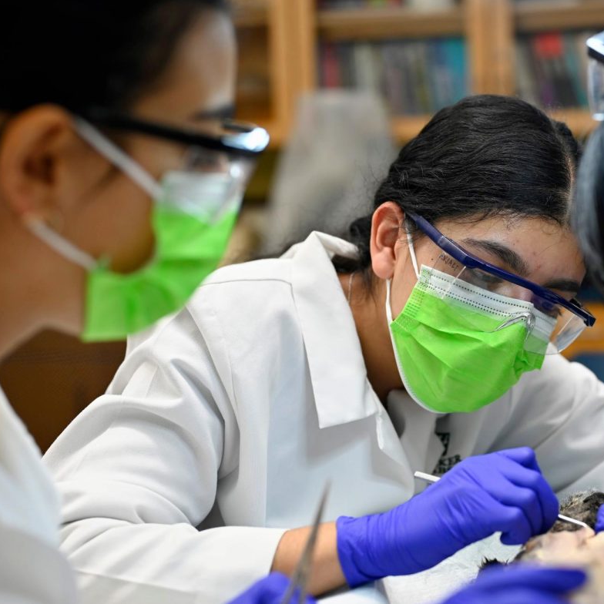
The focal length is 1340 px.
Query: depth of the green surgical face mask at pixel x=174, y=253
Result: Roughly 89.6 cm.
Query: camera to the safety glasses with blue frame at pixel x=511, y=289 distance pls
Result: Roughly 115.8 cm.
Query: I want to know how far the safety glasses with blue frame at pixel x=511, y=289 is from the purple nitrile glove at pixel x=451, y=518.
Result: Roughly 21.4 cm.
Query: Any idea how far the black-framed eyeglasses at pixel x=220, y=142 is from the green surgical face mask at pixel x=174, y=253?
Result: Roughly 8.1 cm.
